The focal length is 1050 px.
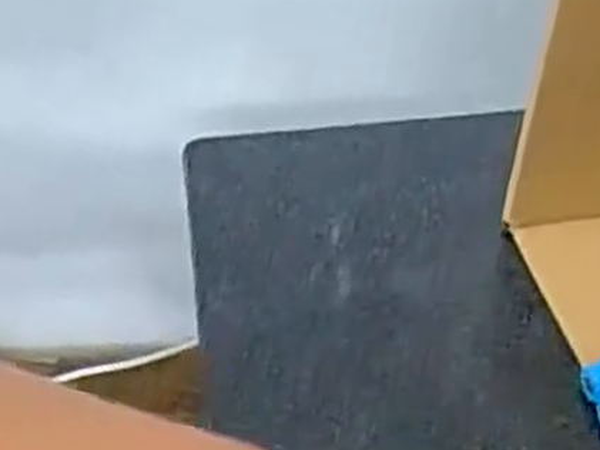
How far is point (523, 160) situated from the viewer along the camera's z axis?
42.9 centimetres

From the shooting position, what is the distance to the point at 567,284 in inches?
18.64

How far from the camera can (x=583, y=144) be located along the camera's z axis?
426mm

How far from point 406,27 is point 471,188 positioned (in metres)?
0.565

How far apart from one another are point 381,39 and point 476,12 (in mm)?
94

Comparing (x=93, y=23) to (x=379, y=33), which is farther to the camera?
(x=379, y=33)

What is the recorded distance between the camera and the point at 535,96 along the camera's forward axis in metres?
0.406

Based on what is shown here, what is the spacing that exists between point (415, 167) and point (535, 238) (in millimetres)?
62

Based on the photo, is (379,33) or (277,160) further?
(379,33)

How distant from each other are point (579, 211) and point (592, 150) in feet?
0.105

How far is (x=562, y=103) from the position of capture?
41.0cm

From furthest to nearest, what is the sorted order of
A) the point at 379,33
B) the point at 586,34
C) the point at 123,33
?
the point at 379,33, the point at 123,33, the point at 586,34

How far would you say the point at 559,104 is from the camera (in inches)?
16.19

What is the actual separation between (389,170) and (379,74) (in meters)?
0.555

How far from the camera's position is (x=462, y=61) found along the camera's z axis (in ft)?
3.475

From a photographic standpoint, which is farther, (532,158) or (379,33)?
(379,33)

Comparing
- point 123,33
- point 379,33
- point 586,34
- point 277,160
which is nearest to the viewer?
point 586,34

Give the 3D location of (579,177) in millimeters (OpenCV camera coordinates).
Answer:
(119, -20, 438)

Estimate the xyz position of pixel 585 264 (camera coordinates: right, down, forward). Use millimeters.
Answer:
(128, 18, 465)

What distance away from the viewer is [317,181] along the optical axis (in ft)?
1.534

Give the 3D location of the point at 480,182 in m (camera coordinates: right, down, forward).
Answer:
(0.080, -0.019, 0.463)

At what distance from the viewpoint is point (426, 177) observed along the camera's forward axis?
46.3cm

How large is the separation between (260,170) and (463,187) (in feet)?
0.301
